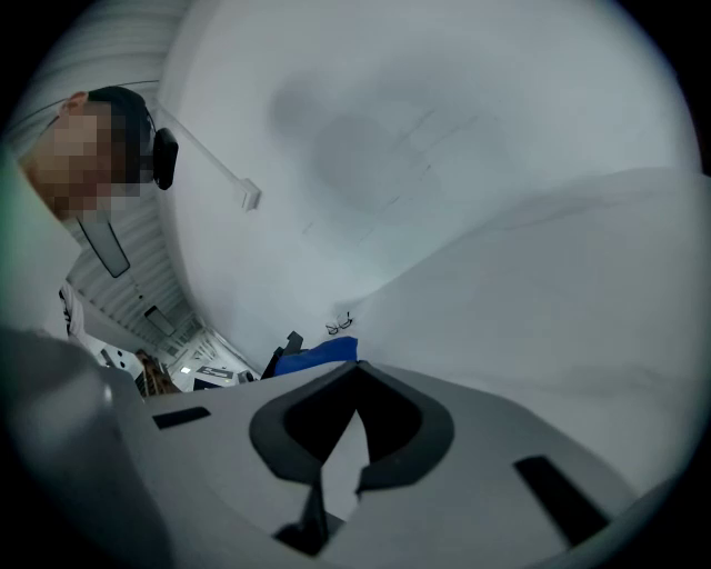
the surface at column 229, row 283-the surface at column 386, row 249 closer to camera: The surface at column 386, row 249.
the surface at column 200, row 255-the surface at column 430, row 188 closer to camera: The surface at column 430, row 188.
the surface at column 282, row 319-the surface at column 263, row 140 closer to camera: The surface at column 263, row 140.
